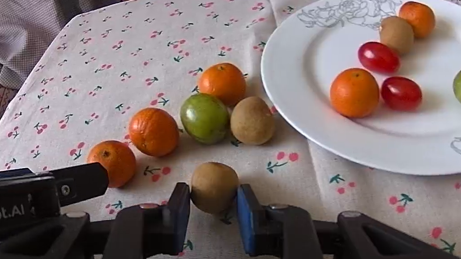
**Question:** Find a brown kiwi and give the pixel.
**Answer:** (214,187)

